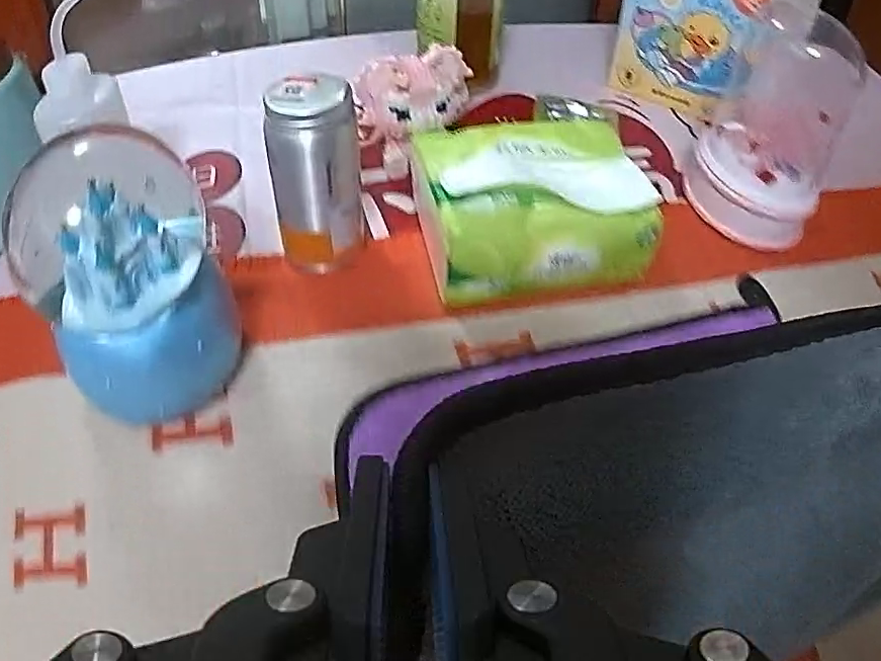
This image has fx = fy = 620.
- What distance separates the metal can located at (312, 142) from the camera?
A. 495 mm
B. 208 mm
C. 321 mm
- C.
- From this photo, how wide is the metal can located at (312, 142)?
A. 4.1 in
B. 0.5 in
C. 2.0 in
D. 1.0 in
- C.
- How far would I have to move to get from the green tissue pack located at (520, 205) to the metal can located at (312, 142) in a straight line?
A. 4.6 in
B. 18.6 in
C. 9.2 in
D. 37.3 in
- A.
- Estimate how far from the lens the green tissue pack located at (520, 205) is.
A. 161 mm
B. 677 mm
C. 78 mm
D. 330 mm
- D.
